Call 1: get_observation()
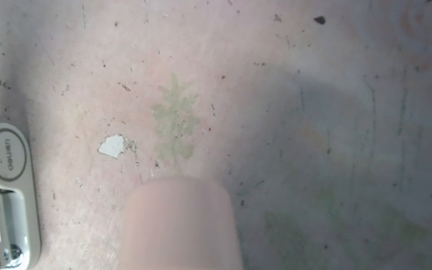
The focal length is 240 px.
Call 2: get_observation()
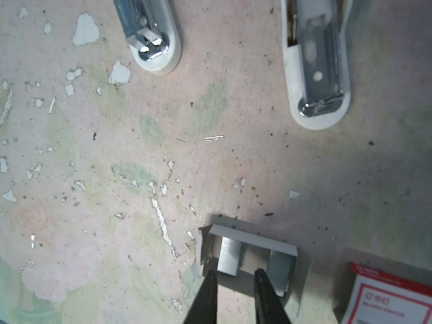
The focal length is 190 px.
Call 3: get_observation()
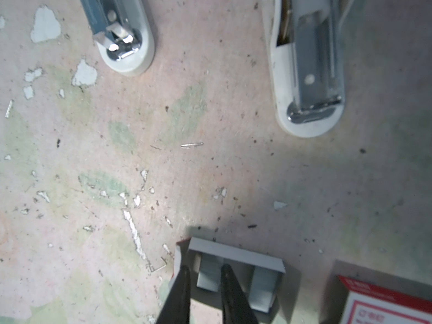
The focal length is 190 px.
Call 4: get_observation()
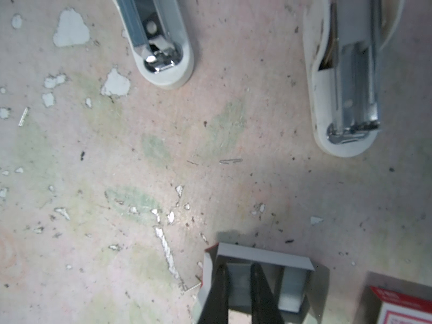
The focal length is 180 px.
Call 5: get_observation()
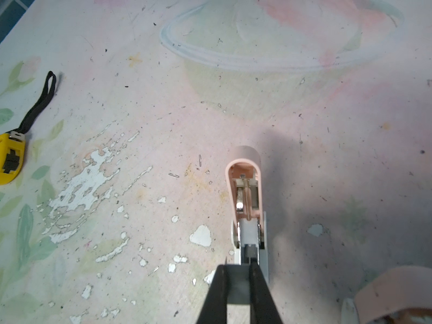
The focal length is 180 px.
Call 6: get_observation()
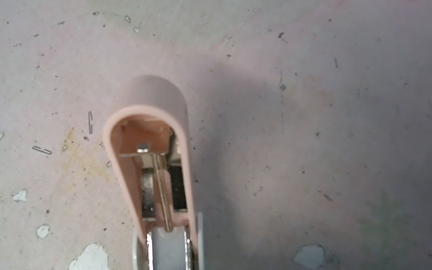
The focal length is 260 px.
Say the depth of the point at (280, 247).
~118 mm
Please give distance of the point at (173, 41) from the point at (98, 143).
~66 mm
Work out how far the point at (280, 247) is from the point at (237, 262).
~20 mm
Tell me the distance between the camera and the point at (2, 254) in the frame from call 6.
~113 mm
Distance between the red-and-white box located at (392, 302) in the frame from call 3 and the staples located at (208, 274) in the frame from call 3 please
~87 mm
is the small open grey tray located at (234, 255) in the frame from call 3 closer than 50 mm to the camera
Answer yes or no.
no
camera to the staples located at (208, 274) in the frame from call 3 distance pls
~103 mm
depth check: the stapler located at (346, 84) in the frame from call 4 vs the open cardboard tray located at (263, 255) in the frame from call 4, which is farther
the open cardboard tray
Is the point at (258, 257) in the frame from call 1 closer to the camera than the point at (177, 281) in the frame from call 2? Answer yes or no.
yes
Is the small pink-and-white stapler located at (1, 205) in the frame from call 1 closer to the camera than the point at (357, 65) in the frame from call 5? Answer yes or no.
yes
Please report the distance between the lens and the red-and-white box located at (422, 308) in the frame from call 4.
~76 mm
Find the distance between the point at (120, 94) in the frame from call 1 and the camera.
~106 mm
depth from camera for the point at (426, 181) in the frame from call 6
~126 mm
